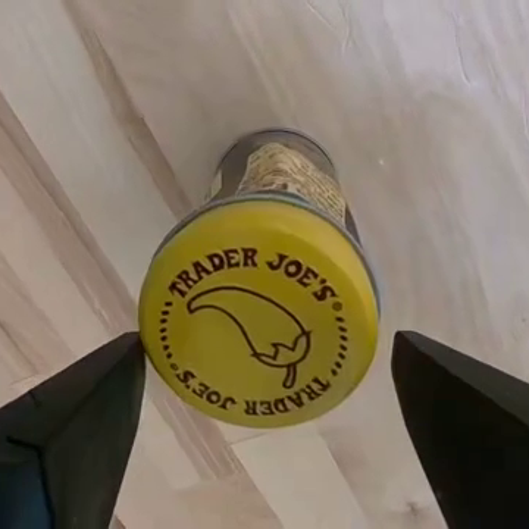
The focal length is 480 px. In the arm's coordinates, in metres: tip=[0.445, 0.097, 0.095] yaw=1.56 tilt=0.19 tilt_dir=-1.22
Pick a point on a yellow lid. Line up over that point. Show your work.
Yellow lid: at (259, 303)
Going straight down, the gripper lands at: (268, 347)
Offset right in the picture: about -0.001 m
Offset up in the picture: about 0.018 m
Picture right, in the arm's axes = (cos(yaw), sin(yaw)) = (cos(1.56), sin(1.56)) = (0.011, 1.000)
Picture up, in the arm's axes = (-sin(yaw), cos(yaw)) = (-1.000, 0.011)
Move = offset right * picture right + offset up * picture up = -0.001 * (0.011, 1.000) + 0.018 * (-1.000, 0.011) = (-0.018, -0.001) m
Target = tip + move = (0.445, 0.097) + (-0.018, -0.001) = (0.427, 0.096) m
Distance to move = sqrt((-0.018)^2 + (-0.001)^2) = 0.018 m
Already lined up (within 0.02 m)? 0.018 < 0.02, so yes
